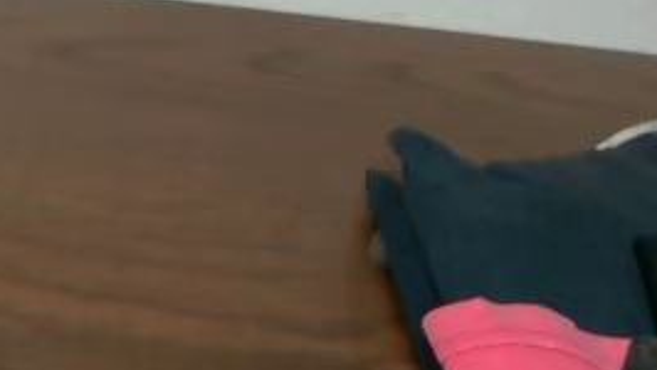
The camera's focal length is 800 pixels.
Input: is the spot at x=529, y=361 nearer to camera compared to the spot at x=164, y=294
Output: Yep
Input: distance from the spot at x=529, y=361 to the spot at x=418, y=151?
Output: Roughly 12.8 centimetres.
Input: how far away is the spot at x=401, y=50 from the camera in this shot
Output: Approximately 58.0 centimetres.
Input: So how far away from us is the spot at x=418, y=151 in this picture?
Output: I'd estimate 38.7 centimetres.
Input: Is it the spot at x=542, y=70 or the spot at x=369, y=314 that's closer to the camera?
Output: It's the spot at x=369, y=314.
